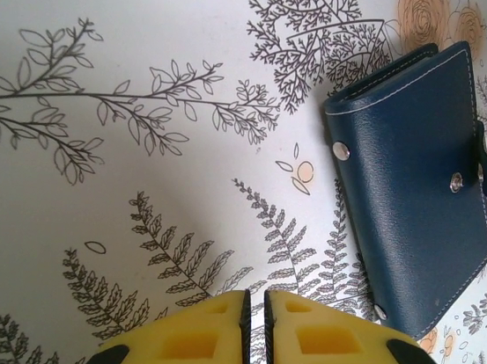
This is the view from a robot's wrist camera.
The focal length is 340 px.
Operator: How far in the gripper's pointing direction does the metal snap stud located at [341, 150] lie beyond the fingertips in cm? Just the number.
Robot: 3.7
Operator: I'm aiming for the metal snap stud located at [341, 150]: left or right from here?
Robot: right
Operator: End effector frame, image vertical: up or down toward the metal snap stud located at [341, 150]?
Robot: up
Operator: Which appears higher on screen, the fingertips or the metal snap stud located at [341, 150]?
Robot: the metal snap stud located at [341, 150]
